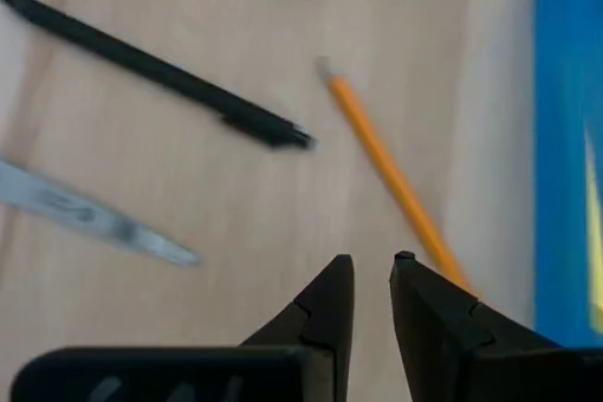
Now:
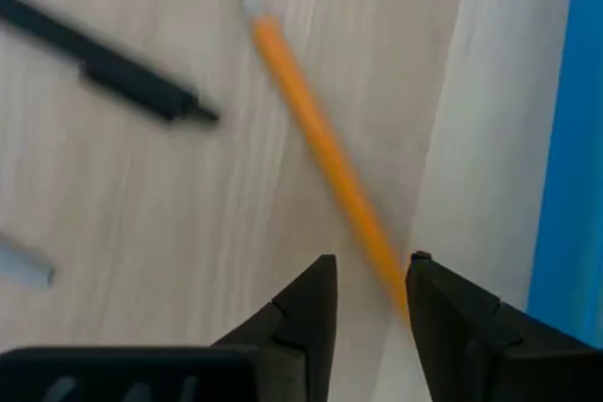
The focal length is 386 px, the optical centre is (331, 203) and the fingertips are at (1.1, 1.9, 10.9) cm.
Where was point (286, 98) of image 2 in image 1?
[353, 127]
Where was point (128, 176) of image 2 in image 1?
[245, 185]
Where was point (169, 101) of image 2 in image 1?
[276, 131]
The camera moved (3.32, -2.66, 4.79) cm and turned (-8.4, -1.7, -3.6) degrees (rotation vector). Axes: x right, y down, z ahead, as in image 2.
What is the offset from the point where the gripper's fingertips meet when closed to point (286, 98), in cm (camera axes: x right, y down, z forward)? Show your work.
Same point in image 1: (353, 127)
Lens distortion: small
With the camera's turn undone = (353, 127) rotated by (8.4, 1.7, 3.6) degrees = (372, 68)
Parallax in x = 372 - 286 = 86 px
Pixels from centre = 372 - 331 = 41 px
Depth = (focal length · move right - pixels from centre · move ahead) / parallax = (386 · 3.32 - 41 · 4.79) / 86 = (1281.52 - 196.39) / 86 = 1085.13 / 86 = 12.6 cm
Right of the camera = (x - centre x) · depth / focal length = (286 - 331) · 12.6 / 386 = -1.5 cm
Down from the camera = (y - centre y) · depth / focal length = (98 - 203) · 12.6 / 386 = -3.4 cm
Offset = (right, down, depth) - fingertips = (-1.5, -3.4, 12.6) - (1.1, 1.9, 10.9) = (-2.6, -5.3, 1.7) cm
Between the fingers? no
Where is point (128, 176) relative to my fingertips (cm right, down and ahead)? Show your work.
Same point in image 1: (245, 185)
Lens distortion: small
With the camera's turn undone = (245, 185) rotated by (8.4, 1.7, 3.6) degrees = (259, 123)
Parallax in x = 259 - 128 = 131 px
Pixels from centre = 259 - 331 = -72 px
Depth = (focal length · move right - pixels from centre · move ahead) / parallax = (386 · 3.32 - (-72) · 4.79) / 131 = (1281.52 - (-344.88)) / 131 = 1626.4 / 131 = 12.4 cm
Right of the camera = (x - centre x) · depth / focal length = (128 - 331) · 12.4 / 386 = -6.5 cm
Down from the camera = (y - centre y) · depth / focal length = (176 - 203) · 12.4 / 386 = -0.9 cm
Offset = (right, down, depth) - fingertips = (-6.5, -0.9, 12.4) - (1.1, 1.9, 10.9) = (-7.6, -2.8, 1.5) cm
Between the fingers? no
